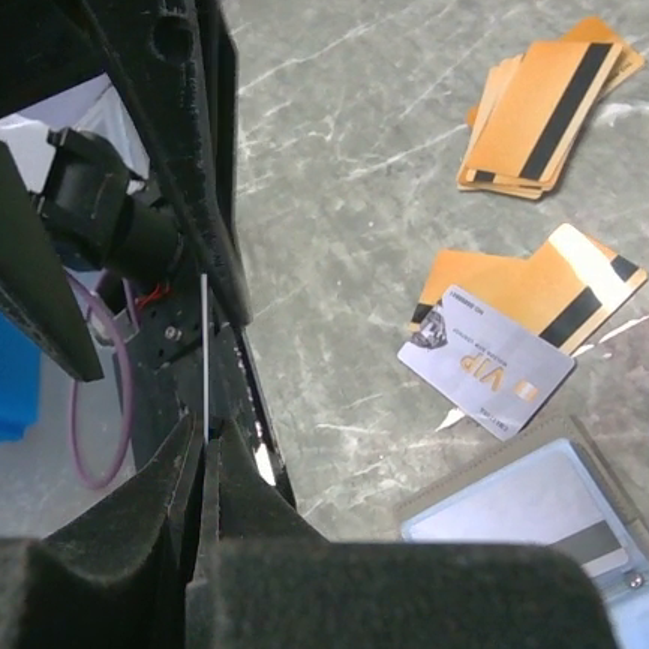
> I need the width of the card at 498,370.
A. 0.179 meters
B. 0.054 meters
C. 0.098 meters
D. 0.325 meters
B
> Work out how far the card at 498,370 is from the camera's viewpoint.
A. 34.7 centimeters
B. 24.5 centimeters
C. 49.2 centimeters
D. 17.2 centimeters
A
